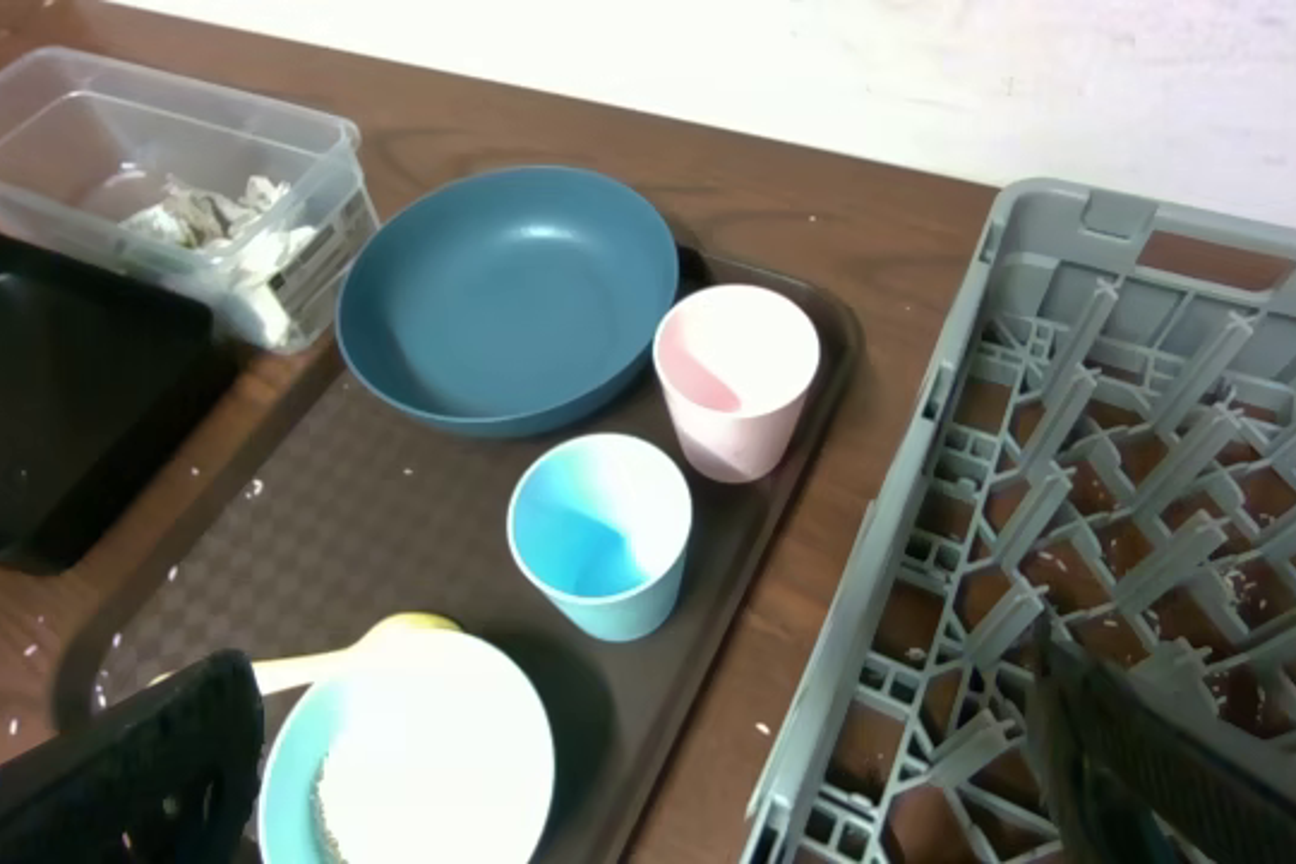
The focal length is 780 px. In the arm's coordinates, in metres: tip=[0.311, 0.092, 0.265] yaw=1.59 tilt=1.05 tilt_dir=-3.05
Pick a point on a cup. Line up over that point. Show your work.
Cup: pixel (601, 512)
Where the gripper would land: below the image
Gap right in the image ≈ -0.041 m
Gap up in the image ≈ 0.155 m
Image right, in the arm's axes = (cos(yaw), sin(yaw)) = (cos(1.59), sin(1.59)) = (-0.019, 1.000)
Image up, in the arm's axes = (-sin(yaw), cos(yaw)) = (-1.000, -0.019)
Move = gap right * image right + gap up * image up = -0.041 * (-0.019, 1.000) + 0.155 * (-1.000, -0.019) = (-0.154, -0.044) m
Target = tip + move = (0.311, 0.092) + (-0.154, -0.044) = (0.157, 0.048) m
Length of the move = sqrt((-0.154)^2 + (-0.044)^2) = 0.160 m
Lined up to begin with (within 0.02 m)? 0.160 >= 0.02, so no
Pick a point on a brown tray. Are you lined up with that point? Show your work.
Brown tray: pixel (356, 538)
Where the gripper would land: below the image
Gap right in the image ≈ -0.182 m
Gap up in the image ≈ 0.170 m
Image right, in the arm's axes = (cos(yaw), sin(yaw)) = (cos(1.59), sin(1.59)) = (-0.019, 1.000)
Image up, in the arm's axes = (-sin(yaw), cos(yaw)) = (-1.000, -0.019)
Move = gap right * image right + gap up * image up = -0.182 * (-0.019, 1.000) + 0.170 * (-1.000, -0.019) = (-0.167, -0.185) m
Target = tip + move = (0.311, 0.092) + (-0.167, -0.185) = (0.144, -0.093) m
Length of the move = sqrt((-0.167)^2 + (-0.185)^2) = 0.249 m
Lined up (within 0.02 m)? 0.249 >= 0.02, so no
